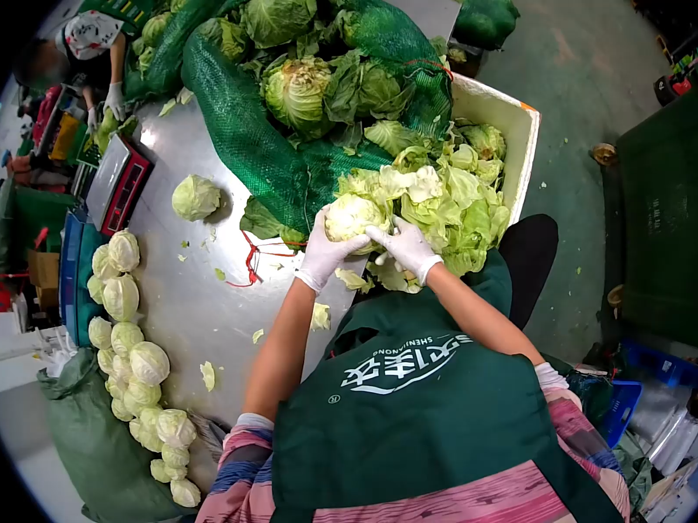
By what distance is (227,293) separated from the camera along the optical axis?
1.997ft

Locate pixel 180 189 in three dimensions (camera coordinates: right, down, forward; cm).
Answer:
(-39.7, -16.7, 52.1)

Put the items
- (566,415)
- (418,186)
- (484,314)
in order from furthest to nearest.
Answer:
(418,186) > (484,314) > (566,415)

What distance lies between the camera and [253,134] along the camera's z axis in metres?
0.424

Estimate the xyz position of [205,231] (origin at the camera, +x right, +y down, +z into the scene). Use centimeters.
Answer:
(-37.4, -7.9, 62.4)

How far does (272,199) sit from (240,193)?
0.594ft

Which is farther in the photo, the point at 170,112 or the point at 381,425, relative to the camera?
the point at 170,112

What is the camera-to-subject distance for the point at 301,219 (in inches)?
20.36

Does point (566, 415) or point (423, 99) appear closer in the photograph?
point (566, 415)

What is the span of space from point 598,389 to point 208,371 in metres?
1.495

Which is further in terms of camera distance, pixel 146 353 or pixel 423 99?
pixel 146 353

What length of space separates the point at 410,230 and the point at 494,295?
20.1cm

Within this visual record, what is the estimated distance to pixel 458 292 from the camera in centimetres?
36.1

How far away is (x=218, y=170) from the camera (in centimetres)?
63.5

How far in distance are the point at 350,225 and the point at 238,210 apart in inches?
12.67

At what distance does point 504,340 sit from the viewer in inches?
11.55

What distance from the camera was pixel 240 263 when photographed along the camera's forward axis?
60.1 centimetres

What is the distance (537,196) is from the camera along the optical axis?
45.73 inches

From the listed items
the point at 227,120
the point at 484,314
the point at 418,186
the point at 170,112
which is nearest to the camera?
the point at 484,314

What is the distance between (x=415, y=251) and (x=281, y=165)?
29.1cm

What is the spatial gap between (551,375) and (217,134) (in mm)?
662

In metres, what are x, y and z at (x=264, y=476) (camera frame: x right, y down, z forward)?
(-0.079, 0.188, 0.171)

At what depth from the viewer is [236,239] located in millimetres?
605
